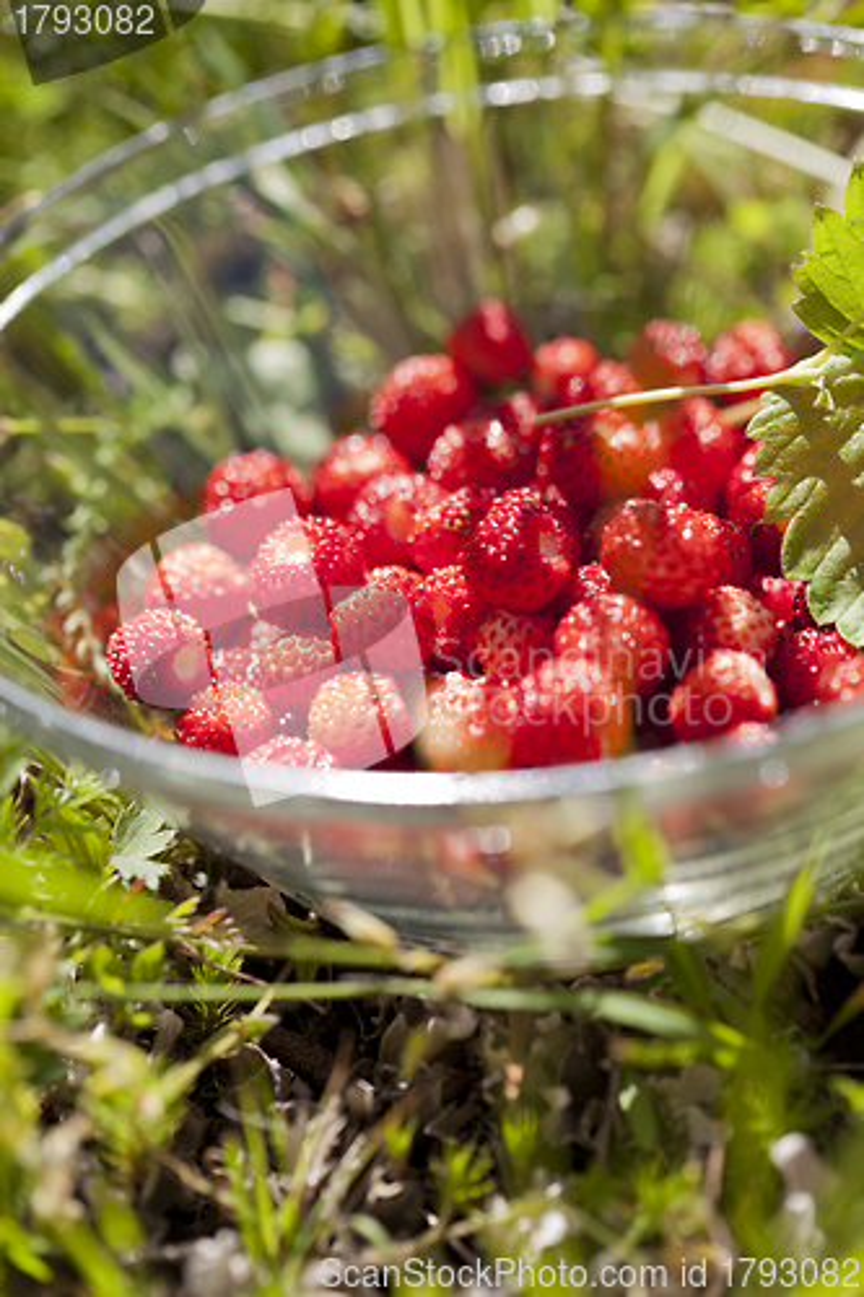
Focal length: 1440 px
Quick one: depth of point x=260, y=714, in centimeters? Roughly 15.8 cm
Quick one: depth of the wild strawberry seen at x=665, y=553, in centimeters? Roughly 15.5 cm
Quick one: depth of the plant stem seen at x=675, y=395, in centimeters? Roughly 15.4 cm
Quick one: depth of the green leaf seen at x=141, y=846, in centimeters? Roughly 15.1 cm
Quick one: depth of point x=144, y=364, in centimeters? Roughly 20.8 cm
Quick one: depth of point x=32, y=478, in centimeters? Roughly 17.8 cm
